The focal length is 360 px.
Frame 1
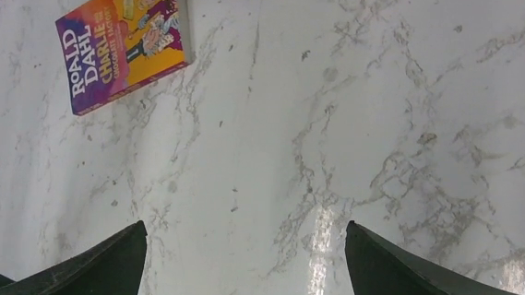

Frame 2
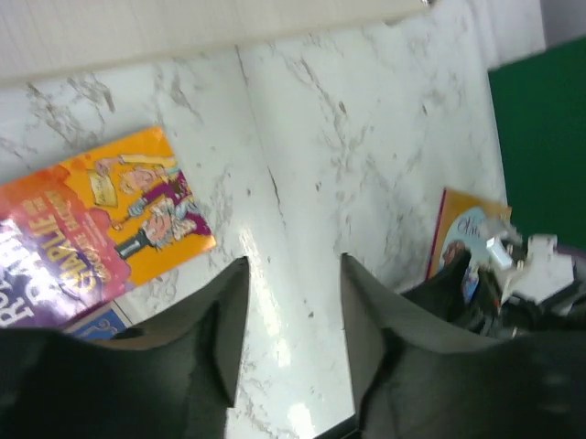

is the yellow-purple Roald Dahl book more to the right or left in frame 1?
left
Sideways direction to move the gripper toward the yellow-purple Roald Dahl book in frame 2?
left
